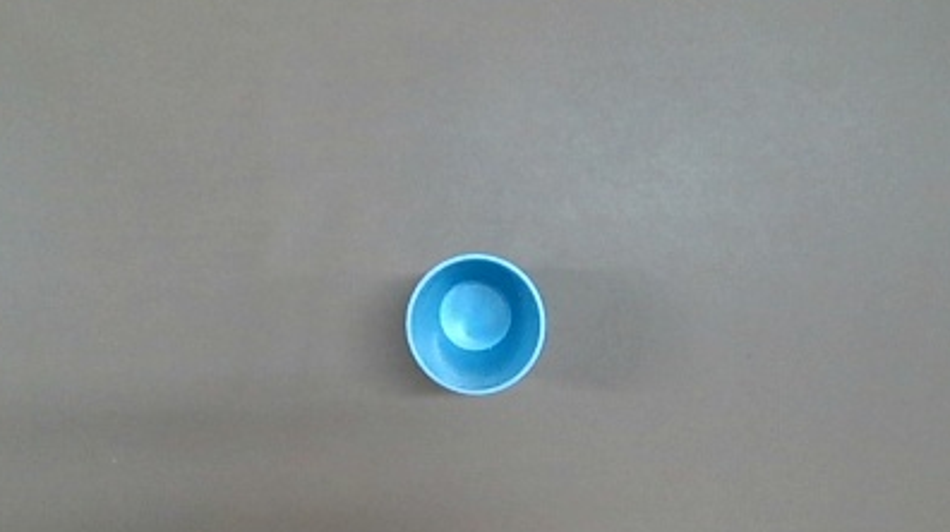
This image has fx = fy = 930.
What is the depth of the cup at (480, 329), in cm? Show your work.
True span ≈ 8.7 cm
Edges: (427, 275), (523, 372)
Span in pixels = √((523 − 427)² + (372 − 275)²) = 136 px
Depth = focal length × true span ÷ span in pixels = 930 × 8.7 ÷ 136 = 59.5 cm
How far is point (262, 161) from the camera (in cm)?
61.0
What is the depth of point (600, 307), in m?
0.619
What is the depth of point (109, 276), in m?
0.623
